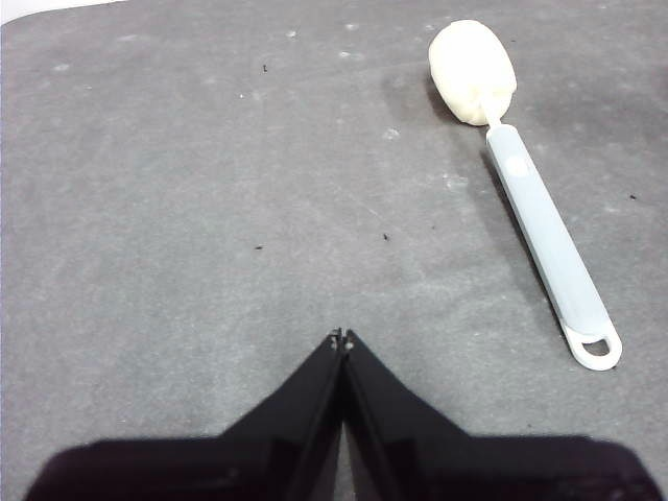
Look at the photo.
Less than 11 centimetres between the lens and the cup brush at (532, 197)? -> no
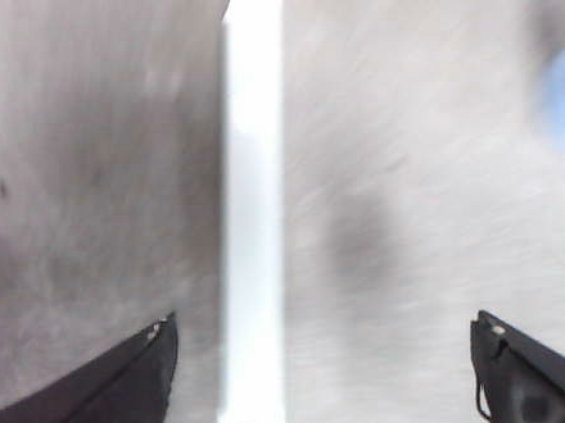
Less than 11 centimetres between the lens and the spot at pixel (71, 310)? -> no
